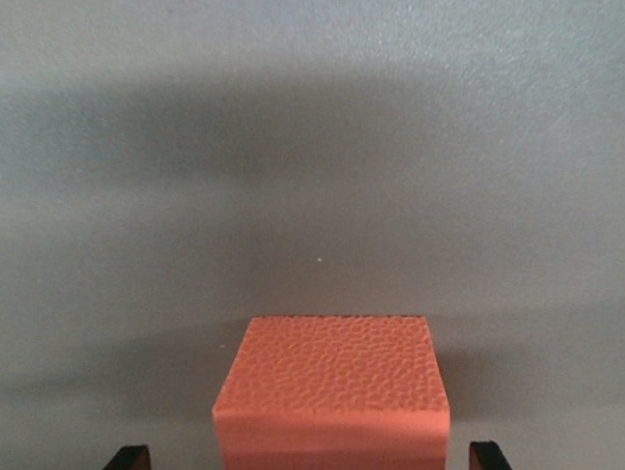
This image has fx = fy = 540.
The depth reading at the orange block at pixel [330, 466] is 13 centimeters.
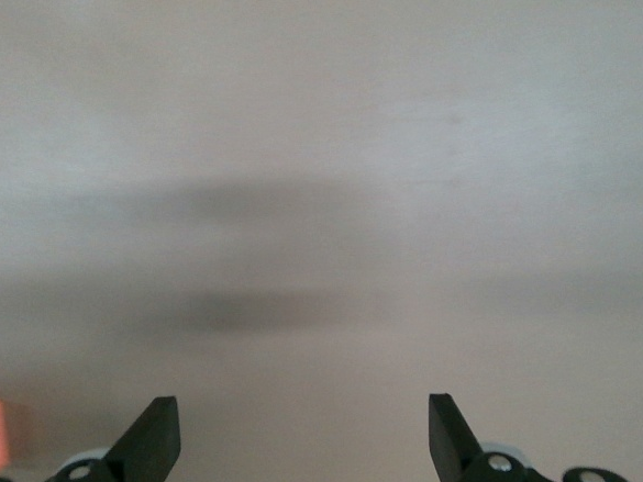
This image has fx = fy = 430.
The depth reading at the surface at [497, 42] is 31 centimeters.
